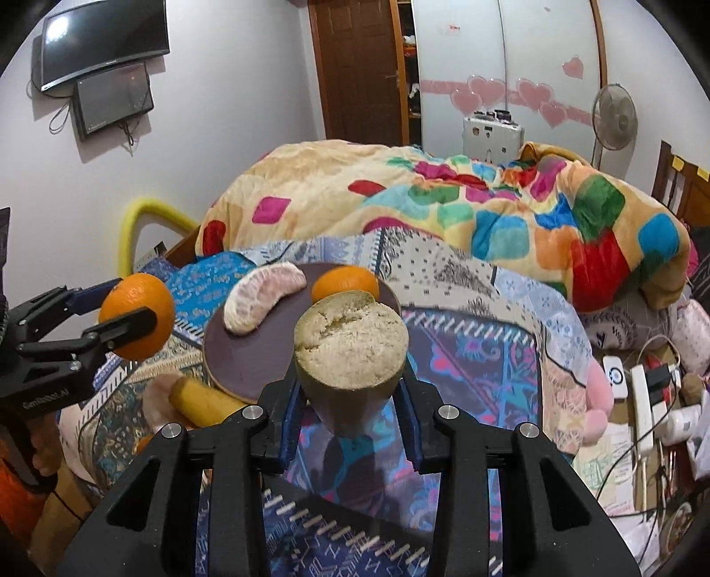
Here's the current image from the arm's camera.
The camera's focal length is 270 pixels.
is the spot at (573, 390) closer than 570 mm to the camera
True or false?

true

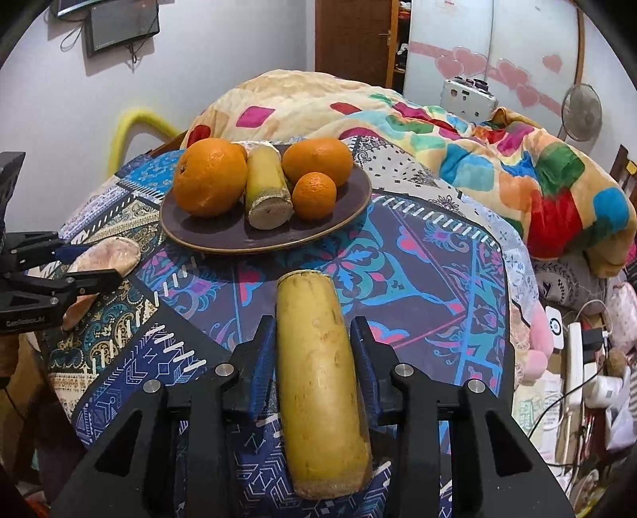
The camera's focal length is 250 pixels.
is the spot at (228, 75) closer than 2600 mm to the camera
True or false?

true

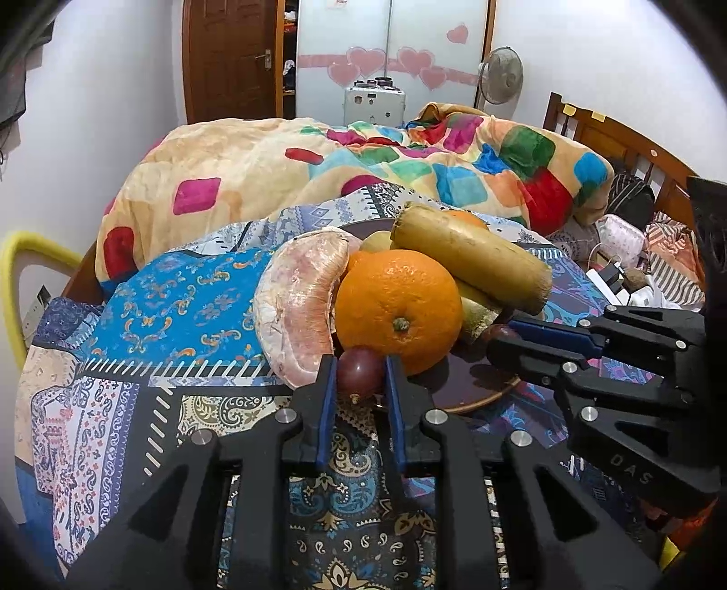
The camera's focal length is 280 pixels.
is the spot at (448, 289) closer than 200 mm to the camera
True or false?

true

